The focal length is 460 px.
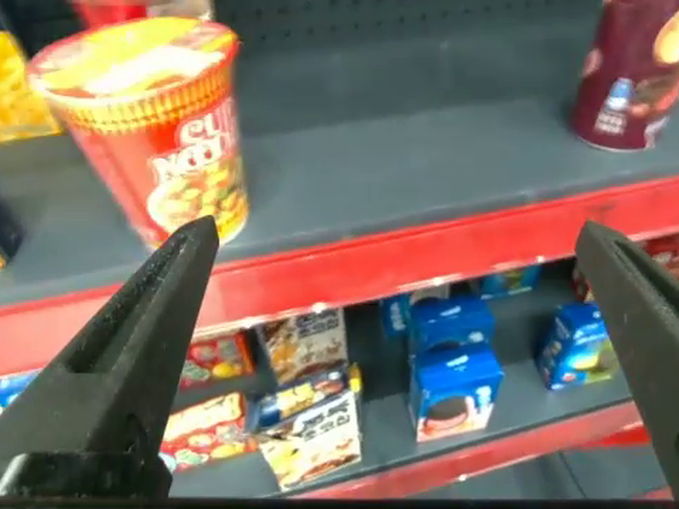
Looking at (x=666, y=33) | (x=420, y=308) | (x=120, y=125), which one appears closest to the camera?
(x=120, y=125)

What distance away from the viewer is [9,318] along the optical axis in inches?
10.79

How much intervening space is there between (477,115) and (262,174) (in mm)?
181

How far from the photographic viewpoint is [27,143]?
37.6cm

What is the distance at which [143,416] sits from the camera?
3.36 inches

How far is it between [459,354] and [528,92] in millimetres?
288

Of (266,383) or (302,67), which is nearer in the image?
(302,67)

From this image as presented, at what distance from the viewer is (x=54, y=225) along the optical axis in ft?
1.01

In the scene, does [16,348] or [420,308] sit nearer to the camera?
[16,348]

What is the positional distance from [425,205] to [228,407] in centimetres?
37.4

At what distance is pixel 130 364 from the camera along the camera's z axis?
3.20 inches

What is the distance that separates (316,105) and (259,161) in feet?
0.28

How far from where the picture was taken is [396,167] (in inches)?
12.98

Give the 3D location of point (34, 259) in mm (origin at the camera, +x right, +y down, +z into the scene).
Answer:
(-186, 3, 289)

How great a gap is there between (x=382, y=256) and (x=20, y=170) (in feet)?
0.91

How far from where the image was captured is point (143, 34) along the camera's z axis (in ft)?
0.83

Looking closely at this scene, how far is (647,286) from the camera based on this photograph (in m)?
0.10

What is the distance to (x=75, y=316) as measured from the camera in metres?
0.28

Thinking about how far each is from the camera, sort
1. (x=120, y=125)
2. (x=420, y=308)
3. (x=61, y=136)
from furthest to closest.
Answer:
(x=420, y=308) > (x=61, y=136) > (x=120, y=125)

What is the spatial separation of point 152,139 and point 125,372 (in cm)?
17.3

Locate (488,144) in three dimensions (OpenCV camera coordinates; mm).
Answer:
(113, -82, 346)

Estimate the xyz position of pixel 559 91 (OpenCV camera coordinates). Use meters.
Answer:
(0.193, -0.143, 0.399)

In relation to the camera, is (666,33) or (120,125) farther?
(666,33)
